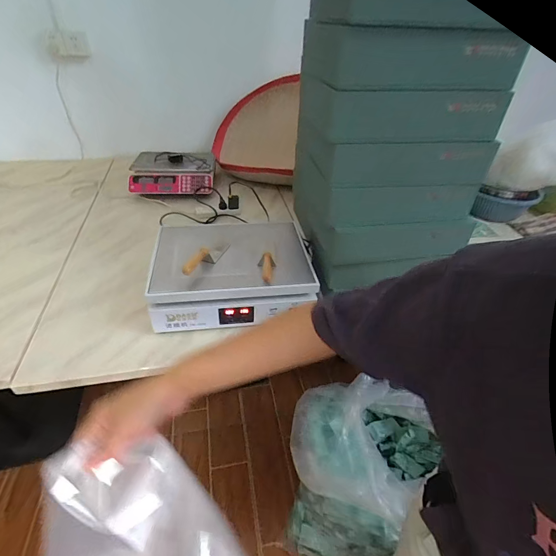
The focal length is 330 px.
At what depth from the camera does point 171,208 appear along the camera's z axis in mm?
1382

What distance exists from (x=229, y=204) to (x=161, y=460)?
1.12m

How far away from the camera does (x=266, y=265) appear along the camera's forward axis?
0.81 meters

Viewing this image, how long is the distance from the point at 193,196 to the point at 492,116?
3.645ft

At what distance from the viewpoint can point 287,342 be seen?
40.6 cm

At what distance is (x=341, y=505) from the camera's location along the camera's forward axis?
0.90 meters

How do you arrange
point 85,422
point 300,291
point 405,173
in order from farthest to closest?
point 300,291 → point 405,173 → point 85,422

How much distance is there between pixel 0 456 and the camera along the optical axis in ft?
4.05

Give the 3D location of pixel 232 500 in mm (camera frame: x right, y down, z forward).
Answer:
(-166, 808, 1198)

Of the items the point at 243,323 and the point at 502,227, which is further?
the point at 502,227

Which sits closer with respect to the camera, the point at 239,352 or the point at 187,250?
the point at 239,352

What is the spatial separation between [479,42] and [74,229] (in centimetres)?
132.1

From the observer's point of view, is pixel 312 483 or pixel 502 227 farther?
pixel 502 227

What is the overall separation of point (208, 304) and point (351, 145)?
482 mm

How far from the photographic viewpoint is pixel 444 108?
0.65 m

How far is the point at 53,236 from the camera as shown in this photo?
1208 mm

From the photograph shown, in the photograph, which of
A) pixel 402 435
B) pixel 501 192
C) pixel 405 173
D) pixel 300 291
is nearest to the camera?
pixel 405 173

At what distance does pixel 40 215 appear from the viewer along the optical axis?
128.0cm

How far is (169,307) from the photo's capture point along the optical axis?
79.9cm

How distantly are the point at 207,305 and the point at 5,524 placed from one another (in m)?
1.13

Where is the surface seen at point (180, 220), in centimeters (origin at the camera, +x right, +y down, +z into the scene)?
(-38.5, -22.6, 130.6)

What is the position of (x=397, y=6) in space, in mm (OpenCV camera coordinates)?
(180, -410, 498)

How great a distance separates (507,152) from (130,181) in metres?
1.45
